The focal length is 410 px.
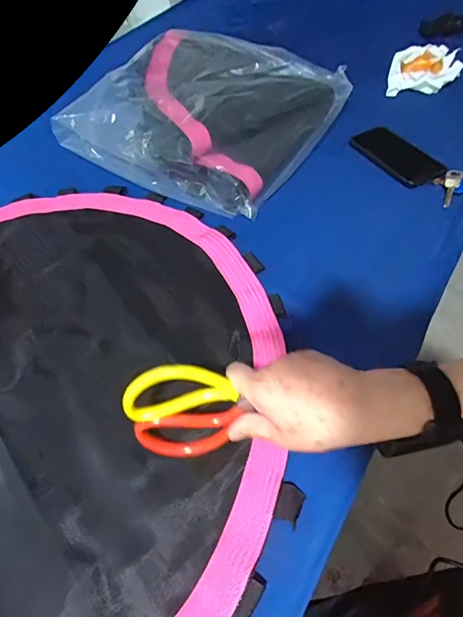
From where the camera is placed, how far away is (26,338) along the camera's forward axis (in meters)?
0.532

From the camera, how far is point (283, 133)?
2.180ft

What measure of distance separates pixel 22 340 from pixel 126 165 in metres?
0.340

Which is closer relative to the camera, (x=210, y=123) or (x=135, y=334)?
(x=135, y=334)

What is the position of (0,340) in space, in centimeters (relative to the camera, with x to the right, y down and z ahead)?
(-29.6, 4.1, 53.0)

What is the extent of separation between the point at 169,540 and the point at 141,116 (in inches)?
23.74

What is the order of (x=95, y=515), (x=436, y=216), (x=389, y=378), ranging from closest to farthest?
(x=389, y=378) → (x=95, y=515) → (x=436, y=216)

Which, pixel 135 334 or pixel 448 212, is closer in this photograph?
pixel 135 334

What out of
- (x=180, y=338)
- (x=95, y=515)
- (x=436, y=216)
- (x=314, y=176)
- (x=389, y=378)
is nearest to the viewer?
(x=389, y=378)

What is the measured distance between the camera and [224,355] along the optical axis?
1.600 feet

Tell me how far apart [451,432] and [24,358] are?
46.8 cm

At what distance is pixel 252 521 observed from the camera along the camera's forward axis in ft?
1.238

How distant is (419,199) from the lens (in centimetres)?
63.7

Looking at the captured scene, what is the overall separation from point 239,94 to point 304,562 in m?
0.660

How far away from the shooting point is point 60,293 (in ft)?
1.897

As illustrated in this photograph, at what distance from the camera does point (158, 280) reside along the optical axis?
0.565 m

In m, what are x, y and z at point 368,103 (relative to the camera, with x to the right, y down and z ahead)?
(0.284, -0.426, 0.863)

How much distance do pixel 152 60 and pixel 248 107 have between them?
0.249 m

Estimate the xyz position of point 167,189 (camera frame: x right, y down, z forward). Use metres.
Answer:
(-0.106, -0.196, 0.686)

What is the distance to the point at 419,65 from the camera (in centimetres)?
84.2

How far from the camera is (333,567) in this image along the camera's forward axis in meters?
0.948

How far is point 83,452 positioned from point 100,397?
2.56 inches

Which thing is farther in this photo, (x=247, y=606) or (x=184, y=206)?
(x=184, y=206)
